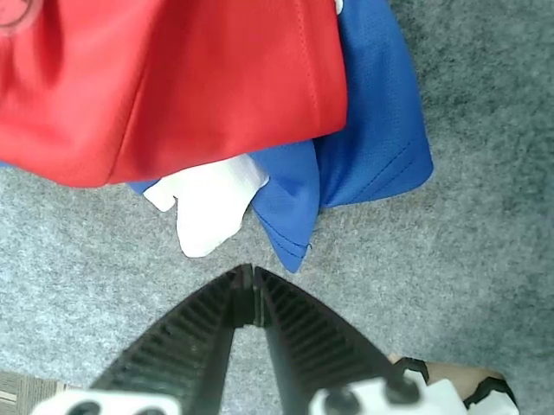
Q: Tell me the distance from the camera to the surface at 550,241. Give it in centimeters. Digits only.
A: 22.0
Q: Who's closer to the camera, the surface at 264,136 or the shiny red jersey shirt seen at 157,78?
A: shiny red jersey shirt seen at 157,78
Q: Between the surface at 386,74 and the surface at 227,93, what's closest to the camera?
A: surface at 227,93
Q: If I'm looking through this camera, how far away is the surface at 497,400, in centimeters? Digits only.
A: 24.4
Q: Of the surface at 521,226 and the surface at 147,138, which has the smaller depth?
A: surface at 147,138
